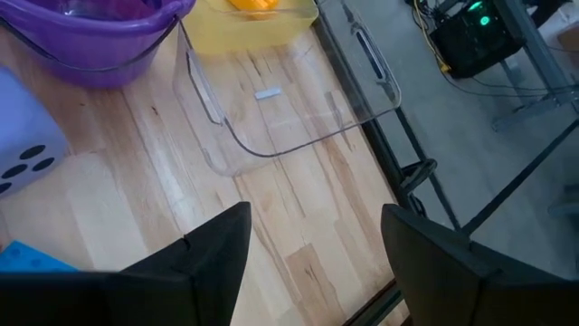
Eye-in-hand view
Which of the gripper's sides, right or left, faces away from the purple die at (x=33, y=140) from the wrist camera's view? right
Between the purple die at (x=33, y=140) and the image centre, which has the smaller pixel x-coordinate, the centre or the object? the object
Going from the bottom of the image toward the top, which do you get to later: the purple die at (x=33, y=140) or the small blue brick at (x=23, y=259)? the purple die
